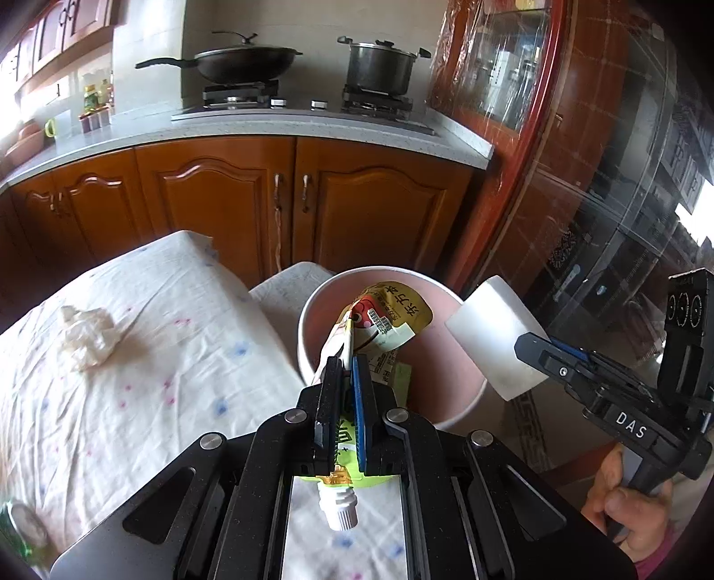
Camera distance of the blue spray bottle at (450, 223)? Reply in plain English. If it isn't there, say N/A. N/A
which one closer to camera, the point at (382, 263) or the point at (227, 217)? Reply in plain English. I'd say the point at (227, 217).
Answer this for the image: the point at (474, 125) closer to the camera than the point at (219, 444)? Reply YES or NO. NO.
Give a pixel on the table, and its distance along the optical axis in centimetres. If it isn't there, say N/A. (156, 357), 22.8 centimeters
